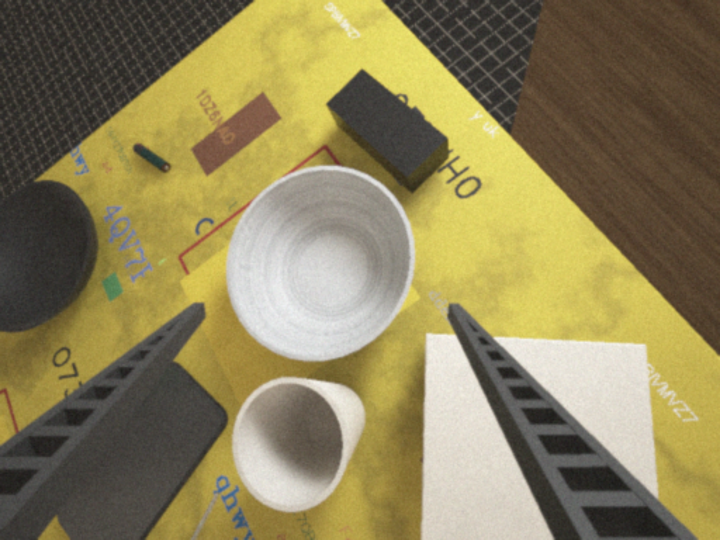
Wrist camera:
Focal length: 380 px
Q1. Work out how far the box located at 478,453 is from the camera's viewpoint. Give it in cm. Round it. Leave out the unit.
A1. 21

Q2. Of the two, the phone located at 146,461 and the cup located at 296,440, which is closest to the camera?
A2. cup

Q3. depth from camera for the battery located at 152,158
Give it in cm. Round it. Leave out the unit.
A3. 36

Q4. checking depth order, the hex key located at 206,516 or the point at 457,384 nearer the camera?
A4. point at 457,384

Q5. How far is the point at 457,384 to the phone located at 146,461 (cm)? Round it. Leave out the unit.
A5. 25

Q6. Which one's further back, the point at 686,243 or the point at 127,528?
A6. point at 686,243

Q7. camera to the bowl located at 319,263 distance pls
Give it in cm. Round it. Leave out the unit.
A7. 30

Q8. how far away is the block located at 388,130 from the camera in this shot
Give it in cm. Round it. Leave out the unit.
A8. 28

